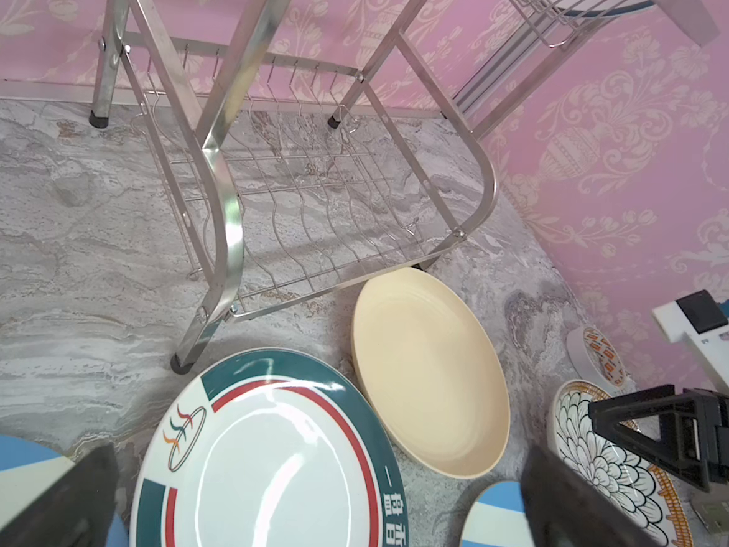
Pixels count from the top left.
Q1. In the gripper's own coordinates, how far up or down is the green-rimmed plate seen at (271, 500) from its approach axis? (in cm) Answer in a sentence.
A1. Nudge it 20.6 centimetres down.

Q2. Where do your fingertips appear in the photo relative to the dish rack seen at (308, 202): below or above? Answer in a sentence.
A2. The fingertips appear below the dish rack seen at (308, 202) in the photo.

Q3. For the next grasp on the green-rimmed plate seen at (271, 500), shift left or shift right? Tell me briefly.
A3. Left!

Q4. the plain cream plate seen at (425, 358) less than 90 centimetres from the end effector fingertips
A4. Yes.

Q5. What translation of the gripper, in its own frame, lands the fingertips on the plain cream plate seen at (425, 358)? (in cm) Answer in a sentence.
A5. Move the gripper 12.0 centimetres to the right, 23.2 centimetres down and 28.7 centimetres forward.

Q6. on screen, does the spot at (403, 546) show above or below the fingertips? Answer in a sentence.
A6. The spot at (403, 546) appears below the fingertips in the photo.

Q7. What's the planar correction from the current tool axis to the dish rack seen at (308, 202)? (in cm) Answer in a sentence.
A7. To center the dish rack seen at (308, 202) on the tool axis, the gripper moves 0.6 centimetres to the left and 10.5 centimetres down.

